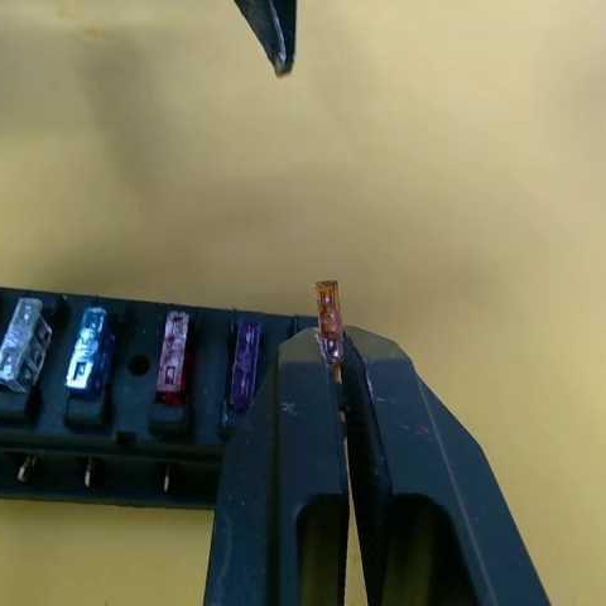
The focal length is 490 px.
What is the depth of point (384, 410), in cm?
6.8
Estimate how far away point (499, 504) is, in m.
0.060
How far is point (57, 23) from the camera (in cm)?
20.2
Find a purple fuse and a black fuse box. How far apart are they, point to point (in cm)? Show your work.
Purple fuse: at (249, 335), depth ~ 11.4 cm
Black fuse box: at (123, 448), depth ~ 10.2 cm
Offset across the image ~ 3.4 cm
Depth offset = 11.4 - 10.2 = 1.2 cm
Straight-line distance = sqrt(offset across the image**2 + depth offset**2) = sqrt(3.4**2 + 1.2**2) = 3.6 cm
